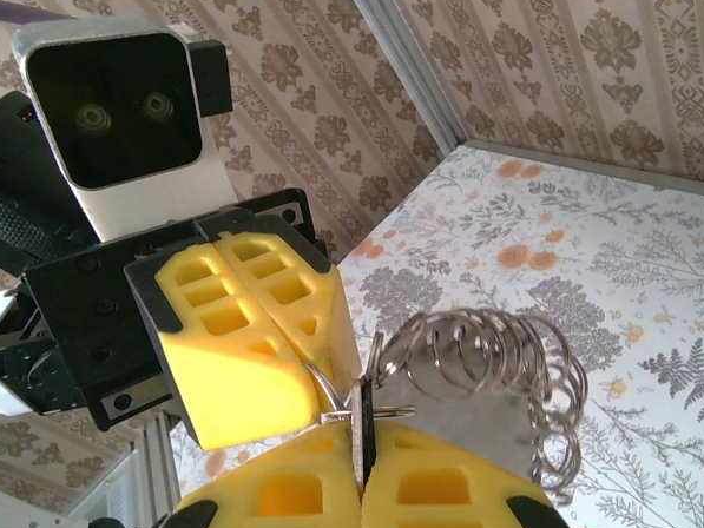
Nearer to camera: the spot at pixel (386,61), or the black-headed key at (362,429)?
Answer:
The black-headed key at (362,429) is closer to the camera.
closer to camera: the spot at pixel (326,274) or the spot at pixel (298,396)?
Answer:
It's the spot at pixel (298,396).
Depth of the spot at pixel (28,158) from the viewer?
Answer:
Its depth is about 19.2 centimetres.
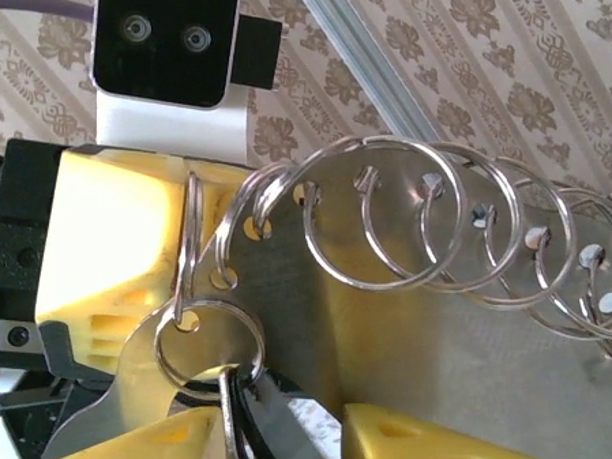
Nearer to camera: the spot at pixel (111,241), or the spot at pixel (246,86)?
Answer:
The spot at pixel (111,241) is closer to the camera.
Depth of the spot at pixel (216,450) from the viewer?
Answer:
Its depth is about 8.3 centimetres.
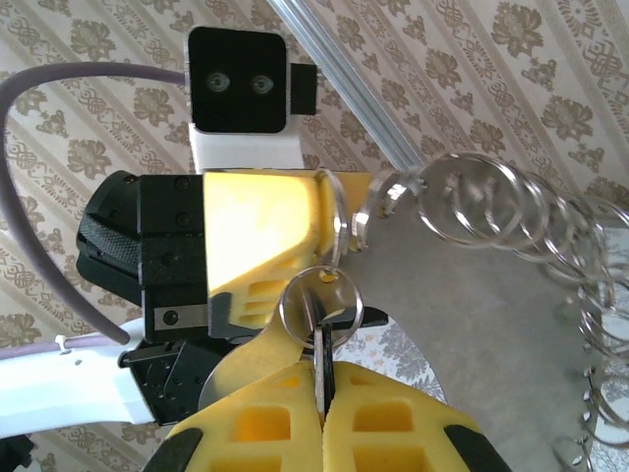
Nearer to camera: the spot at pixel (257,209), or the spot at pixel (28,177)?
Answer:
The spot at pixel (257,209) is closer to the camera.
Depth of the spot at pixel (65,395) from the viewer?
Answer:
Its depth is about 26.0 centimetres.
